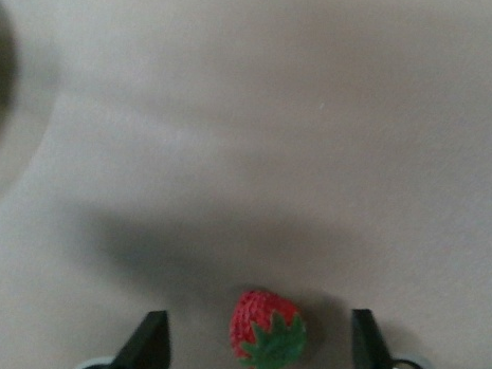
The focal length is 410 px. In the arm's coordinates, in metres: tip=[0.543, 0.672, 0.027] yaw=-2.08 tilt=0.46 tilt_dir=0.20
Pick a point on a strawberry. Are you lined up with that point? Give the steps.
Strawberry: at (267, 324)
Going straight down, the gripper lands at: (263, 322)
Gap right in the picture ≈ 0.001 m
Gap up in the picture ≈ 0.000 m
Picture right, in the arm's axes = (cos(yaw), sin(yaw)) = (cos(-2.08), sin(-2.08)) = (-0.487, -0.873)
Picture up, in the arm's axes = (-sin(yaw), cos(yaw)) = (0.873, -0.487)
Move = gap right · picture right + gap up · picture up = 0.001 · (-0.487, -0.873) + 0.000 · (0.873, -0.487) = (0.000, -0.001) m
Goal = tip + move = (0.543, 0.672) + (0.000, -0.001) = (0.543, 0.671) m
Distance to move = √(0.000² + (-0.001)²) = 0.001 m
Lined up (within 0.02 m)? 0.001 < 0.02, so yes
